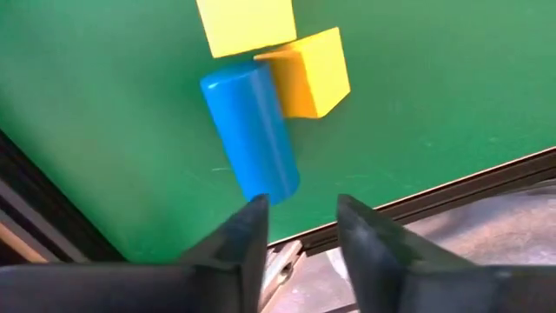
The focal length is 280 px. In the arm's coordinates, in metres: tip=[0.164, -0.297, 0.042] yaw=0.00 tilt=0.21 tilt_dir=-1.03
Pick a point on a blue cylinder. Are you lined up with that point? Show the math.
Blue cylinder: at (250, 130)
Going straight down, the gripper lands at: (294, 167)
Offset right in the image ≈ -0.020 m
Offset up in the image ≈ 0.023 m
Image right, in the arm's axes = (cos(yaw), sin(yaw)) = (cos(0.00), sin(0.00)) = (1.000, 0.000)
Image up, in the arm's axes = (-sin(yaw), cos(yaw)) = (0.000, 1.000)
Move = offset right × image right + offset up × image up = -0.020 × (1.000, 0.000) + 0.023 × (0.000, 1.000) = (-0.020, 0.023) m
Goal = tip + move = (0.164, -0.297) + (-0.020, 0.023) = (0.144, -0.274) m
Distance to move = √((-0.020)² + 0.023²) = 0.030 m
Lined up (within 0.02 m)? 0.030 ≥ 0.02, so no
